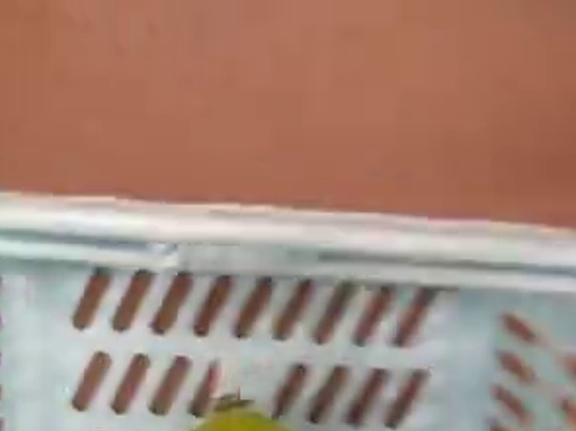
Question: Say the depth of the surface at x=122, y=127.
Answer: 401 millimeters

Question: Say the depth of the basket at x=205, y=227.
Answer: 225 millimeters

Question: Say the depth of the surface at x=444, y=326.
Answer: 407 millimeters

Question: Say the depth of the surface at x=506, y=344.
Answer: 374 millimeters

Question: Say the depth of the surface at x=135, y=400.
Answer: 413 millimeters

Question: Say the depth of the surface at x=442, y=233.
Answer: 227 millimeters

